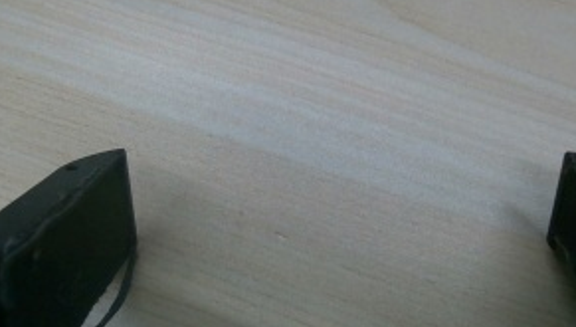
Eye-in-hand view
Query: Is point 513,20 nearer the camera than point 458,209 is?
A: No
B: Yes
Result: A
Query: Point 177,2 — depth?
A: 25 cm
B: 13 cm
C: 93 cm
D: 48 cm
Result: B
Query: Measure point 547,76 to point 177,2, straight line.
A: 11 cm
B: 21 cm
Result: A
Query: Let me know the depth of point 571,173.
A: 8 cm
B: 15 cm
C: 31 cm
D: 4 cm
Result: A
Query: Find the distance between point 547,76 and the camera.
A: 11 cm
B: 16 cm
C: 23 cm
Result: A
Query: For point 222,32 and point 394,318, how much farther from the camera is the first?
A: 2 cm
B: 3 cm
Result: B
